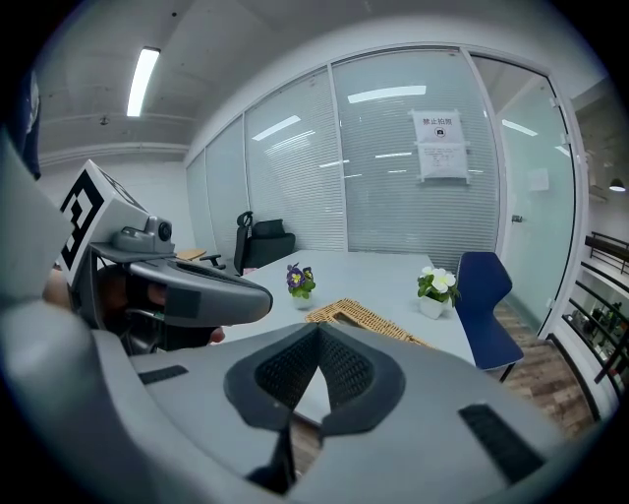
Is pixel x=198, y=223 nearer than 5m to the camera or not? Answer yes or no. Yes.
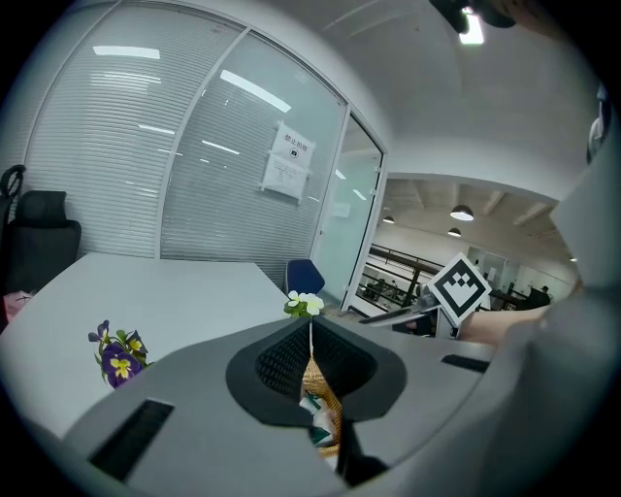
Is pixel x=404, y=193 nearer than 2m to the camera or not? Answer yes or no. No.
